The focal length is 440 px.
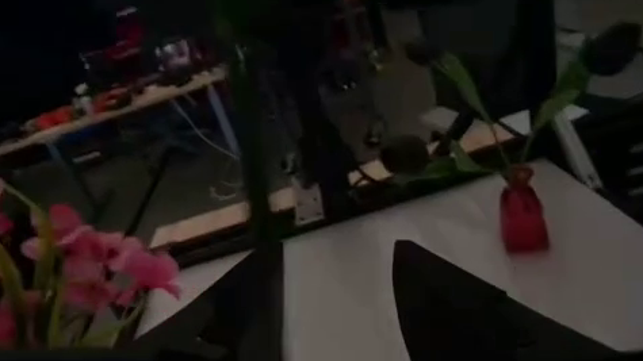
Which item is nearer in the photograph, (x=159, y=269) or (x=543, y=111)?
(x=159, y=269)

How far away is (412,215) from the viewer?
72.9cm

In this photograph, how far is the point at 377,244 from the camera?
2.277 feet

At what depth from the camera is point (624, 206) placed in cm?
60.0

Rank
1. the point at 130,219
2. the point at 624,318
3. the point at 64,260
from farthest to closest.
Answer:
1. the point at 130,219
2. the point at 624,318
3. the point at 64,260

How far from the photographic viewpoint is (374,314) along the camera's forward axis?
57.1cm

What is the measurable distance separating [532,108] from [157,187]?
3100 millimetres

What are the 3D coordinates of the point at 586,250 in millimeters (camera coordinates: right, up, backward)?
(330, -88, -555)

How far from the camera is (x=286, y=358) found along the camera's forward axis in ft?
1.803

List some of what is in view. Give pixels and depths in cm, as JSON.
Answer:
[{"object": "pink spray", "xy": [71, 257], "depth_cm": 20.9}, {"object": "red vase", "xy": [523, 210], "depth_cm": 57.0}]

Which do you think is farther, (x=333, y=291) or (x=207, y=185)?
(x=207, y=185)

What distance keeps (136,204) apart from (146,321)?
2.740 meters

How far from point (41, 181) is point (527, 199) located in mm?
4175

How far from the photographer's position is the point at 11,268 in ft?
0.612

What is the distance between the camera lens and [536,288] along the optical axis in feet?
1.737

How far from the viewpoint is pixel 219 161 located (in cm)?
341.0

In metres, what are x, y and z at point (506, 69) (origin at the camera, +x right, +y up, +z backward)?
(0.287, 0.172, -0.691)

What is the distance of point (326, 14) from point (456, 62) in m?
0.455
